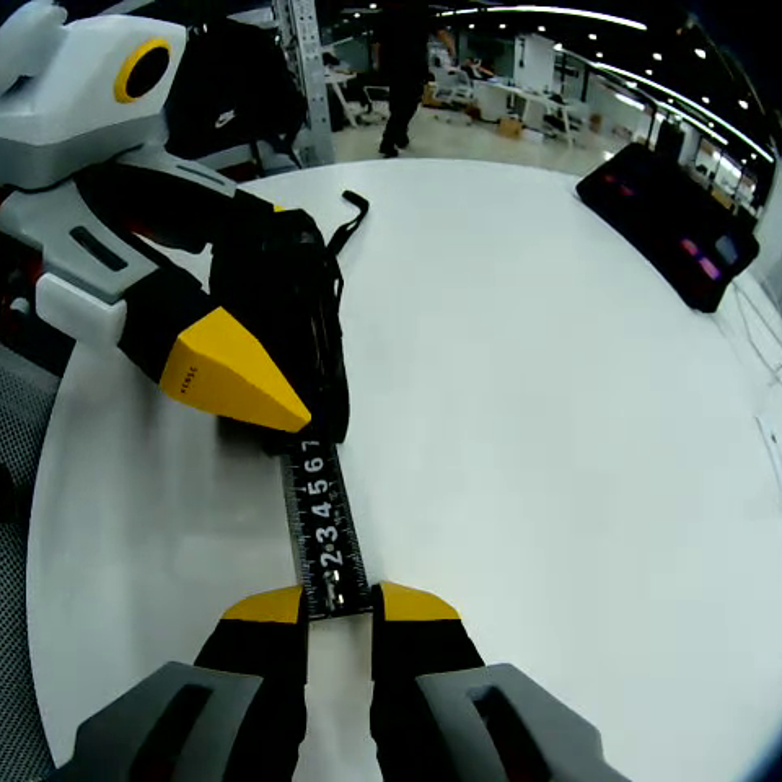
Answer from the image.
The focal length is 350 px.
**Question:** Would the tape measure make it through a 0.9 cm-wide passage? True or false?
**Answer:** false

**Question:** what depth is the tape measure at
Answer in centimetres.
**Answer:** 10.7 cm

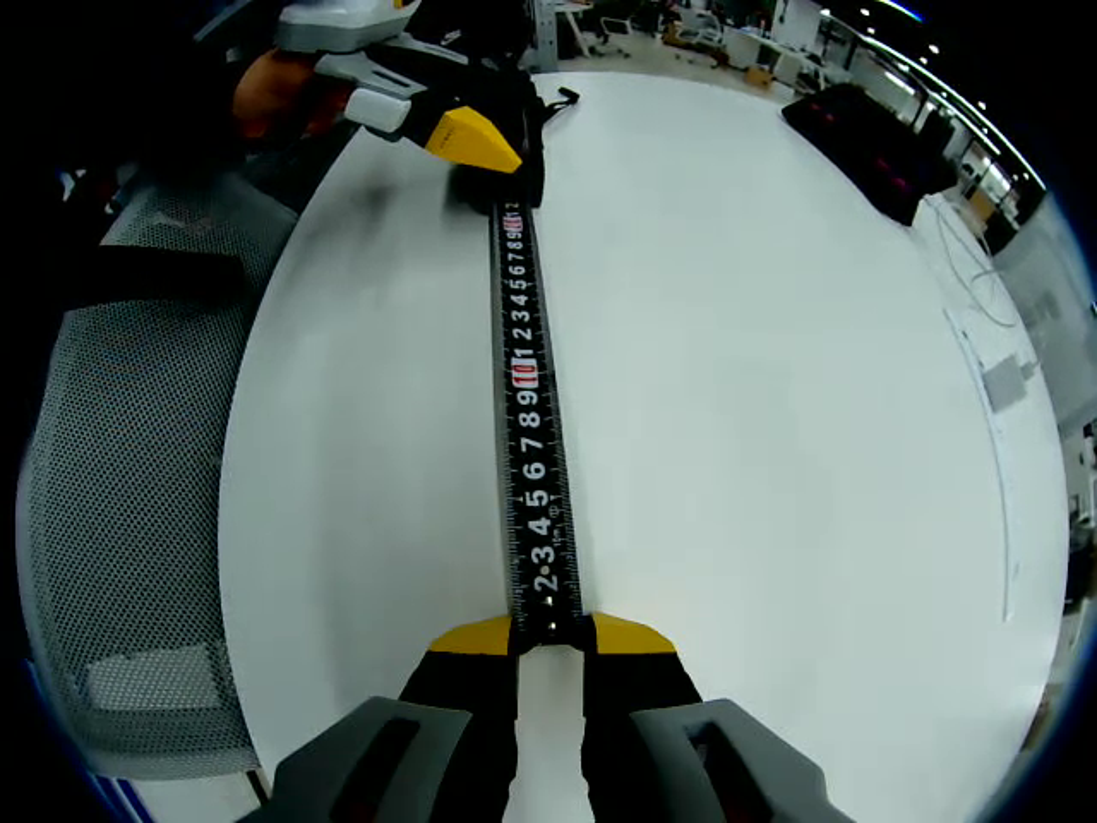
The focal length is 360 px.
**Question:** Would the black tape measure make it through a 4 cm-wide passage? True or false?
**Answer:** true

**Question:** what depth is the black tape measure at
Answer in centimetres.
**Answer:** 11.5 cm

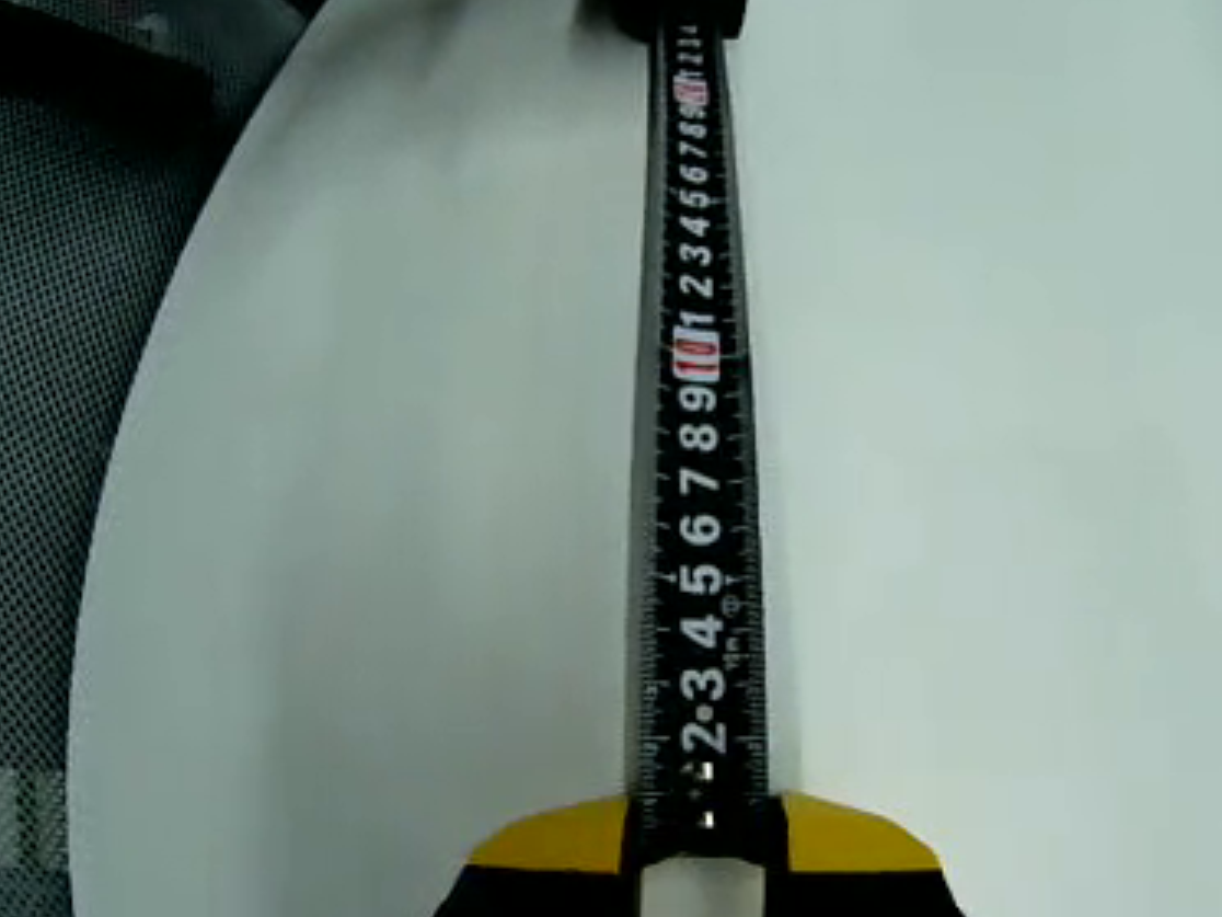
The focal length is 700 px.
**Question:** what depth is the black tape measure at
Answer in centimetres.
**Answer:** 12.6 cm

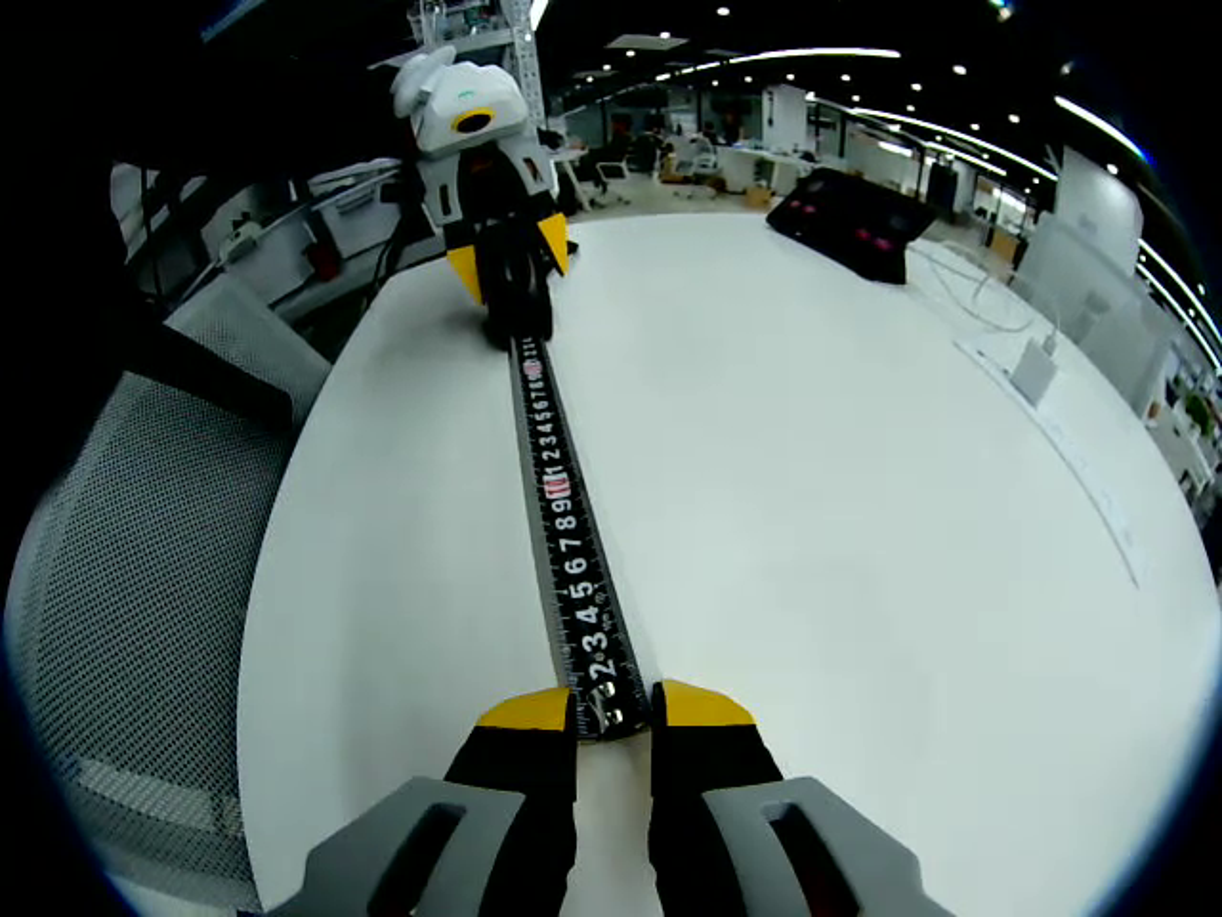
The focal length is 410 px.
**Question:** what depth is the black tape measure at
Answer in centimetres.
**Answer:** 12.9 cm

